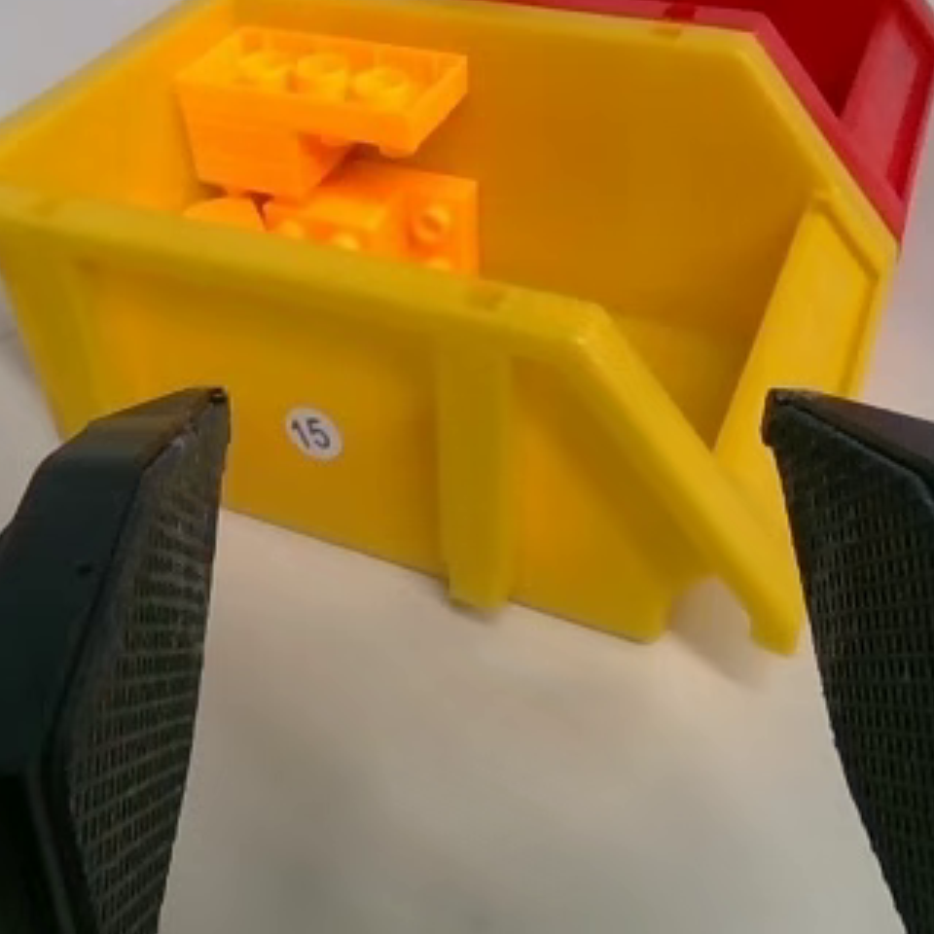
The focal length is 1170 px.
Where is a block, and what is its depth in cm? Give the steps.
Location: (337, 91)
Opposite edges: (178, 83), (458, 99)
Apparent size = √((458 − 178)² + (99 − 83)²) = 280 px
True size ≈ 6.4 cm
Depth = focal length × true size / apparent size = 1170 × 6.4 / 280 = 26.7 cm
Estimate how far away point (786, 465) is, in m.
0.102
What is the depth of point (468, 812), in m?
0.185
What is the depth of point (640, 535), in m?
0.189
